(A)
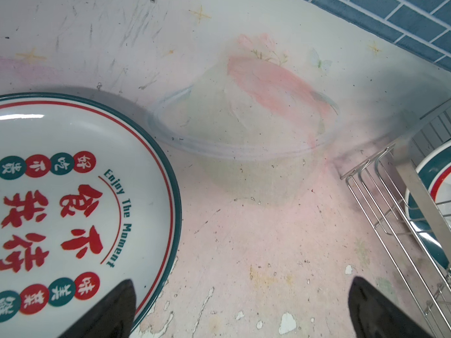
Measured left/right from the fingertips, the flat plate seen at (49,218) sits 155 mm to the left.
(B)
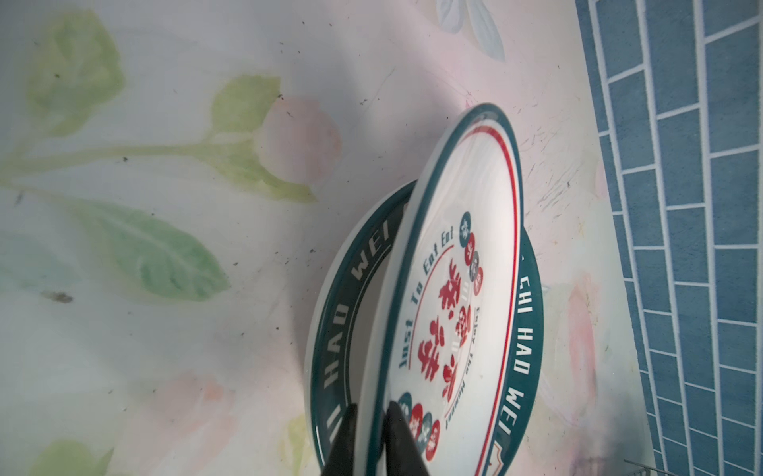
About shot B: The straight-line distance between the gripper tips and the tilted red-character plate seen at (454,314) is 73 mm.
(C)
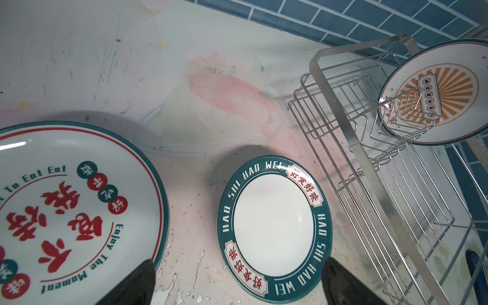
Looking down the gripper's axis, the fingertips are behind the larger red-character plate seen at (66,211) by 79 mm.
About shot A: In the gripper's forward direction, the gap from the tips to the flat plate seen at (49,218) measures 81 mm.
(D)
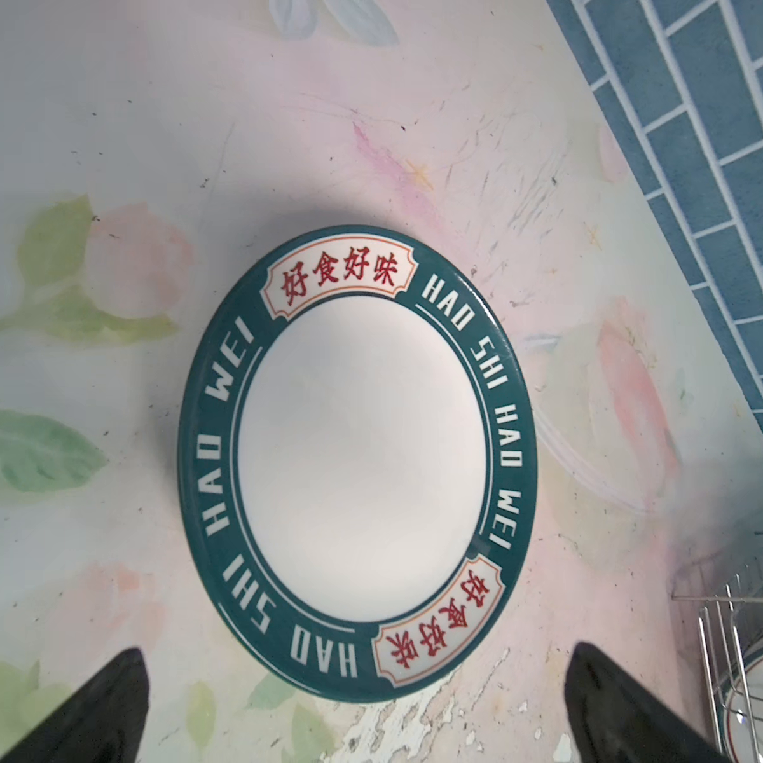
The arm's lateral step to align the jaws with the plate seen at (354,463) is 2 mm to the right.
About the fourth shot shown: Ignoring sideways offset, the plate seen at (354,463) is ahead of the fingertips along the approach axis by 126 mm.
